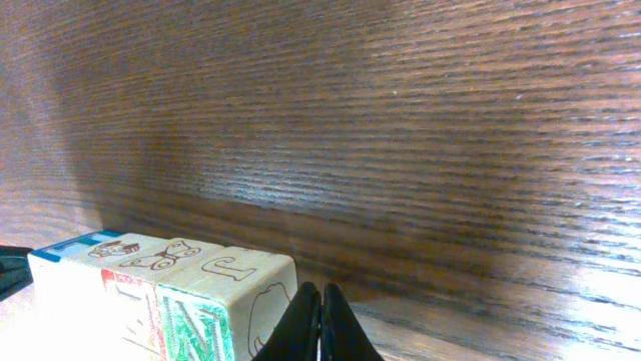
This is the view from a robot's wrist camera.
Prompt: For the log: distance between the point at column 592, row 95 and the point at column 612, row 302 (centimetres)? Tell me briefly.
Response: Around 4.3 centimetres.

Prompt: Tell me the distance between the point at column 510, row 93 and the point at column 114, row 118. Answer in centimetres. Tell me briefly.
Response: About 15.1 centimetres, straight-line.

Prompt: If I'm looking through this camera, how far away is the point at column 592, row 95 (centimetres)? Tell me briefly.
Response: 6.3 centimetres from the camera.

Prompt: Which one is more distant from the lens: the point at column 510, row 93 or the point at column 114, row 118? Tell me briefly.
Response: Probably the point at column 114, row 118.

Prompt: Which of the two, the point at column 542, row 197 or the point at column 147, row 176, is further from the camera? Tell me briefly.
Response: Probably the point at column 147, row 176.

